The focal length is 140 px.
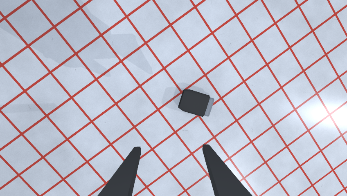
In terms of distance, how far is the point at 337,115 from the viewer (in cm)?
18.8

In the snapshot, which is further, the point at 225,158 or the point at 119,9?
the point at 225,158

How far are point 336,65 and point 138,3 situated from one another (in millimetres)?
256

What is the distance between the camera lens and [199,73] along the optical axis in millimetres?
170

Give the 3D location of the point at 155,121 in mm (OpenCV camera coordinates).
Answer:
(-21, 28, 172)

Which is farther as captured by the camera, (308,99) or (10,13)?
(308,99)

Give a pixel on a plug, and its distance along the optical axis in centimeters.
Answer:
(196,103), 16.1 centimeters

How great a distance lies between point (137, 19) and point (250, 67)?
0.473ft

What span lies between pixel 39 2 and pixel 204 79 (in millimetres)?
197

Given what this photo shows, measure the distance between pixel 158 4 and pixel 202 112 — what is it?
0.427 feet

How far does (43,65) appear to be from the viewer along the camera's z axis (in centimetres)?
15.7

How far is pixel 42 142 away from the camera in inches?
6.48

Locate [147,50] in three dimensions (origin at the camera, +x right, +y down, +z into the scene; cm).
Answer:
(-2.9, -5.5, 16.4)

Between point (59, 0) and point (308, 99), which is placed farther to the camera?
point (308, 99)

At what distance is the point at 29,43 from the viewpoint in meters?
0.154

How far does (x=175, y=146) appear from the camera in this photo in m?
0.176

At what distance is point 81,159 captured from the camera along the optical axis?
0.557ft

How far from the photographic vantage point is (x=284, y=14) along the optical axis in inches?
6.75
